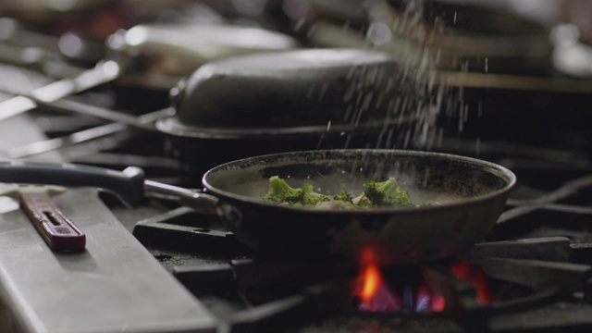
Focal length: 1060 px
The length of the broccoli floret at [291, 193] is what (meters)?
~0.049 m

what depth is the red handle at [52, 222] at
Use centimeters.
~92.0 cm

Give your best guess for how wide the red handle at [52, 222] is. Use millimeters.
~26 mm

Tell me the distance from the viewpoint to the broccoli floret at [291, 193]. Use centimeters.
~86.1 cm

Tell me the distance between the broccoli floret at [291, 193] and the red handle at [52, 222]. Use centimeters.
~21.8 cm

